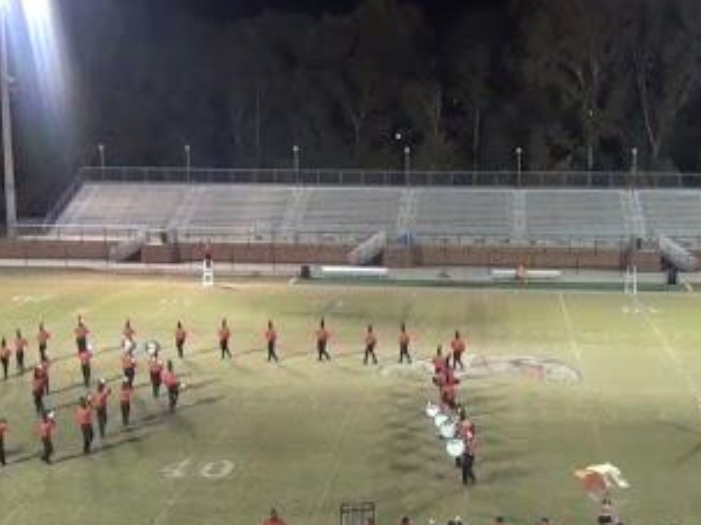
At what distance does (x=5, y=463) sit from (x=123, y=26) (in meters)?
58.4

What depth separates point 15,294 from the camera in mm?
43936

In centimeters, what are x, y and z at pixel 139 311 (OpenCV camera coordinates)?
(-665, 154, 4003)

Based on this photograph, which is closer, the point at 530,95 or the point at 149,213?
the point at 149,213

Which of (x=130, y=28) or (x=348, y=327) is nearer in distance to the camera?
(x=348, y=327)

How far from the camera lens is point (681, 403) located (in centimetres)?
2584

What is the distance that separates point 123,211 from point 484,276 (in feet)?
64.4

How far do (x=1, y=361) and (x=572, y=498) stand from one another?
14835 millimetres

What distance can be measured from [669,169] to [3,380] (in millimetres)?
49693

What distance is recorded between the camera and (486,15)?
248ft

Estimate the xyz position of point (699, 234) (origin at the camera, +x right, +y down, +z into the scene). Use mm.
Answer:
(15406, -1211, 56014)

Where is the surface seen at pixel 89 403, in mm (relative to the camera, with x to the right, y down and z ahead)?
(-4562, 2461, 22003)

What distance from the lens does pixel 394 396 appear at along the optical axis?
1037 inches

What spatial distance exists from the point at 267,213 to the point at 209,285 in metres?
14.2

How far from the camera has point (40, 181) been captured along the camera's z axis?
70440mm

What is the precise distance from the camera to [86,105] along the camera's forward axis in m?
72.7

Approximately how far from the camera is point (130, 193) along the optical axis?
207ft

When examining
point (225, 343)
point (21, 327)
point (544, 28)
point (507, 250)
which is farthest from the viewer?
point (544, 28)

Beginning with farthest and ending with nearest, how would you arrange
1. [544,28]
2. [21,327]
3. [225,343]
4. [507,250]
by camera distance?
1. [544,28]
2. [507,250]
3. [21,327]
4. [225,343]

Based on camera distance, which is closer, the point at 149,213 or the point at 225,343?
the point at 225,343

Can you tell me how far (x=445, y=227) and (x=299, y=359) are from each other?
28507 mm

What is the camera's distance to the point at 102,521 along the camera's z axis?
18125mm

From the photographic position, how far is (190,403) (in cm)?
2580
